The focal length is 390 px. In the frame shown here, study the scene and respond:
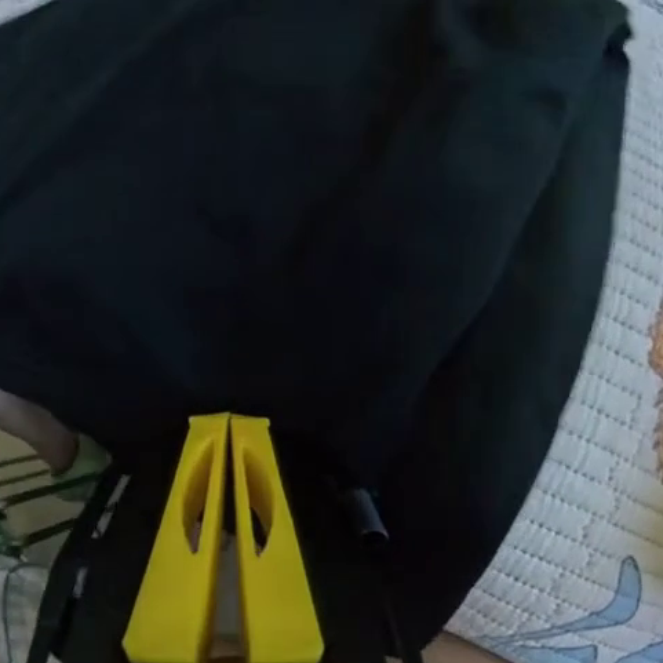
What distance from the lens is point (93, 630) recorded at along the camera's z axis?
0.139 ft

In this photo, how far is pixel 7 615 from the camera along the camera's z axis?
0.469 ft

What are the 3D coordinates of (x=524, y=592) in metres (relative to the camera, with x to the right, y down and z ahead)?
(0.098, 0.110, 0.145)

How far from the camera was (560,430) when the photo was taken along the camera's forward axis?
155 mm

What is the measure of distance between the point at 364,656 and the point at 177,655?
0.032m

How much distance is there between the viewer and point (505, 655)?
0.490 ft

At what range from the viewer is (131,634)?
4.4 cm

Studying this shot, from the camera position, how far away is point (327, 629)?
5.4 cm

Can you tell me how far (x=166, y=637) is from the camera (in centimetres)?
4.6

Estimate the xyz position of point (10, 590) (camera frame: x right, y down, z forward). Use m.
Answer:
(-0.224, 0.176, 0.166)

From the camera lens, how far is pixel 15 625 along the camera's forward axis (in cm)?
14.0

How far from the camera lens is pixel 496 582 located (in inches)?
5.87

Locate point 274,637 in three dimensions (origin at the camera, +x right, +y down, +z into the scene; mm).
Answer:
(-7, 50, 50)
